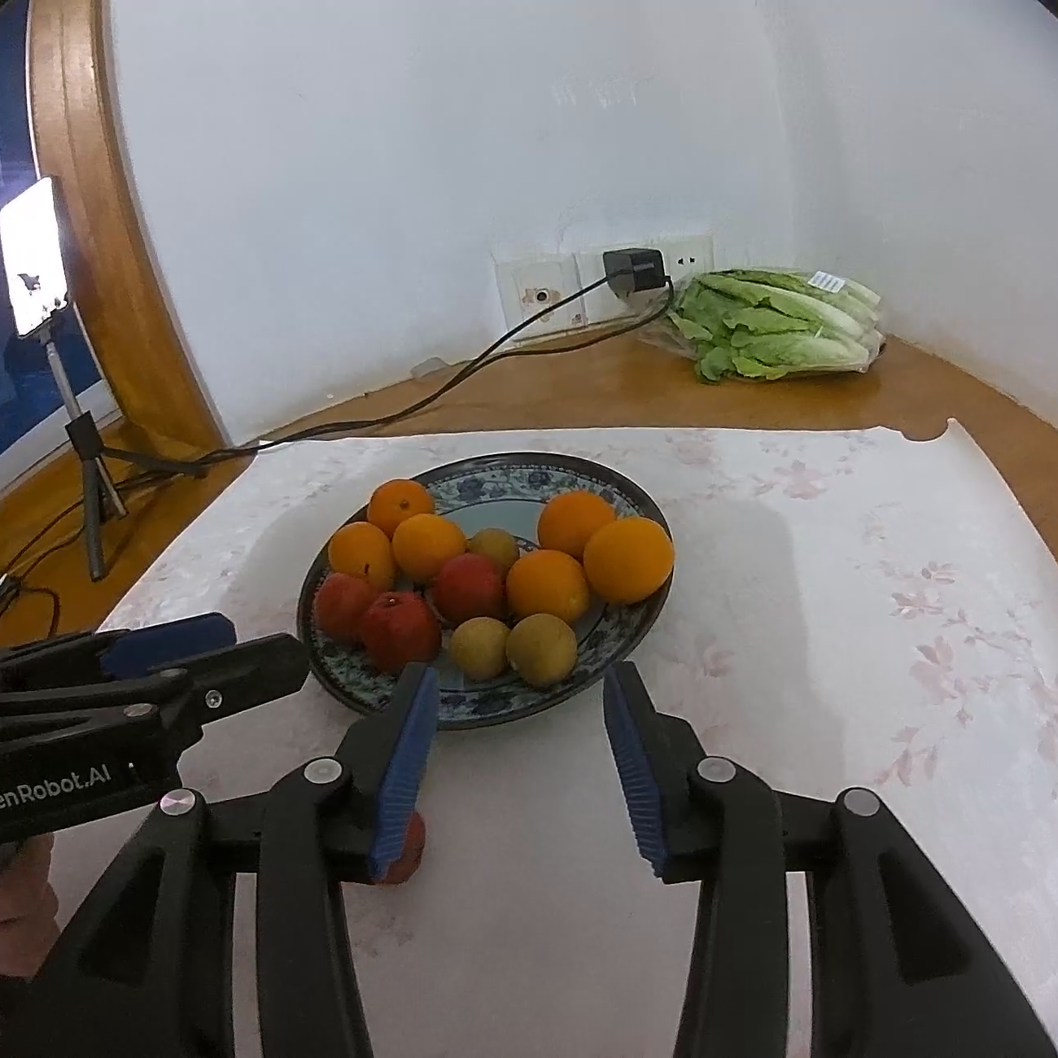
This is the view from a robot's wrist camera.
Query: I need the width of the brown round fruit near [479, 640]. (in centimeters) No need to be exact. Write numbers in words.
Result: Two centimetres.
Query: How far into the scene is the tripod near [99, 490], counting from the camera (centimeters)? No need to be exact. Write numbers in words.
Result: Thirty-seven centimetres.
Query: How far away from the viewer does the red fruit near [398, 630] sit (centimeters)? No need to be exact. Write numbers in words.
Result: Eighteen centimetres.
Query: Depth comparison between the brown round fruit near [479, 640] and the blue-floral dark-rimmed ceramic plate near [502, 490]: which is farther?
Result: The blue-floral dark-rimmed ceramic plate.
